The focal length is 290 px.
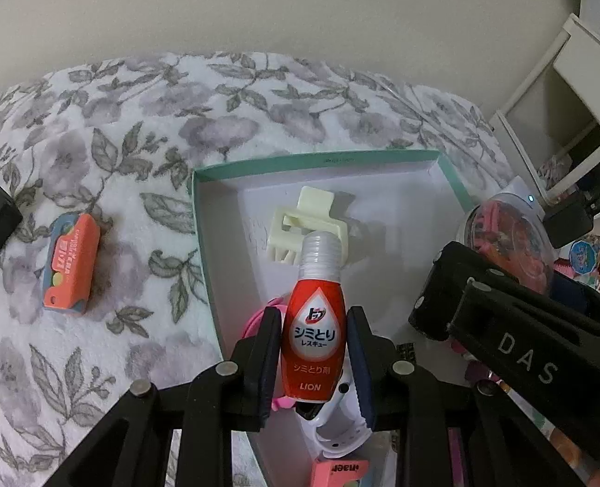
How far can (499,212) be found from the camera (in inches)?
5.26

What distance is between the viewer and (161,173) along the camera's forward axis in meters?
0.215

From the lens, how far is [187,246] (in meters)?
0.196

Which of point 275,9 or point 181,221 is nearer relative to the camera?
point 181,221

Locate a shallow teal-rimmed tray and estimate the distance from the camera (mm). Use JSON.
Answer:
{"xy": [321, 159], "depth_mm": 222}

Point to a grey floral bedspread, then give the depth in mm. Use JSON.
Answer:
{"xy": [80, 341], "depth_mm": 149}

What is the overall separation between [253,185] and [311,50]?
24.9 centimetres

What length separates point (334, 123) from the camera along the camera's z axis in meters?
0.280

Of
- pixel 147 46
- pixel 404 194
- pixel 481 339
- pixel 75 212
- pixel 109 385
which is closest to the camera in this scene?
pixel 481 339

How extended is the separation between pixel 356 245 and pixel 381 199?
56 millimetres

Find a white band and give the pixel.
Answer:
(340, 434)

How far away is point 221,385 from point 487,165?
1.334ft

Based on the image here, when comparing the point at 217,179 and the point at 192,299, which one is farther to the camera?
the point at 217,179

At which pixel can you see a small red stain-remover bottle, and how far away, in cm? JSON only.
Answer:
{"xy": [313, 332], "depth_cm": 11.5}

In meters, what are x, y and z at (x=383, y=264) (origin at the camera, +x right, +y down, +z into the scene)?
(0.067, 0.016, 0.219)

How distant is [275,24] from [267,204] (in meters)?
0.263

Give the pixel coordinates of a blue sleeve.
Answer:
(50, 254)

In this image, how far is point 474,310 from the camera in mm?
77

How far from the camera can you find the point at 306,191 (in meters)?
0.194

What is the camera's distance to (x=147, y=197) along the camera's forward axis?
0.204m

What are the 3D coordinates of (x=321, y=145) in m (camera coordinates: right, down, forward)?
(0.020, -0.094, 0.262)

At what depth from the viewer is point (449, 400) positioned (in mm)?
64
